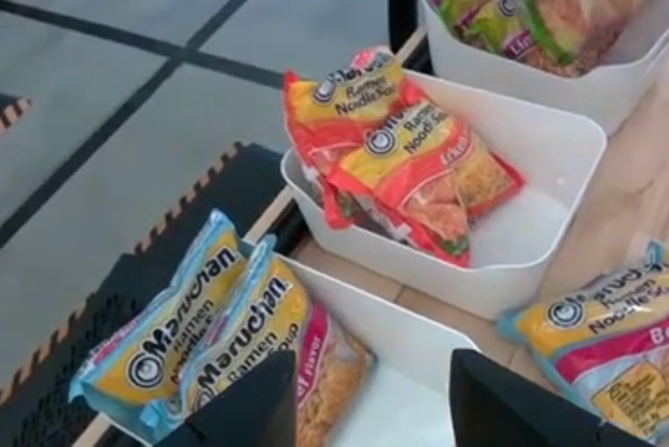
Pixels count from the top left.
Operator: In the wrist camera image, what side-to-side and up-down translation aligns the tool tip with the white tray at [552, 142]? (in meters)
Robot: right 0.161 m; up 0.001 m
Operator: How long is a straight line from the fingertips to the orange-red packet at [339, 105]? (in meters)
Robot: 0.332 m
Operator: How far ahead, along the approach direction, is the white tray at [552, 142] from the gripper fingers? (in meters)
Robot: 0.341 m
